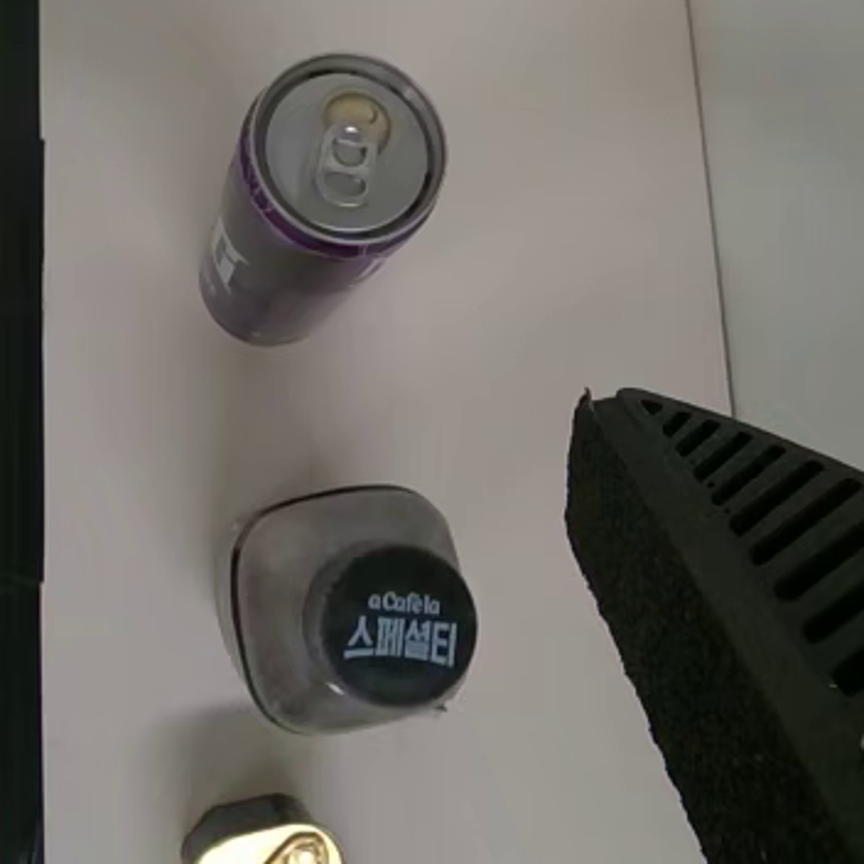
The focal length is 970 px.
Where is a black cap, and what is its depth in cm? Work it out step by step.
Location: (398, 619)
Opposite edges: (320, 627), (477, 627)
Span in pixels = 477 - 320 = 157 px
Actual span: about 3.8 cm
Depth = focal length * actual span / span in pixels = 970 * 3.8 / 157 = 23.5 cm
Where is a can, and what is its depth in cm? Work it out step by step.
Location: (339, 163)
Opposite edges: (243, 129), (379, 264)
Span in pixels = sqrt((379 - 243)^2 + (264 - 129)^2) = 192 px
Actual span: about 5.1 cm
Depth = focal length * actual span / span in pixels = 970 * 5.1 / 192 = 25.8 cm
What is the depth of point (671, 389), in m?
0.432
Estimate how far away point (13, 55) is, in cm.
40.0
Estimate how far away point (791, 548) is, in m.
0.082
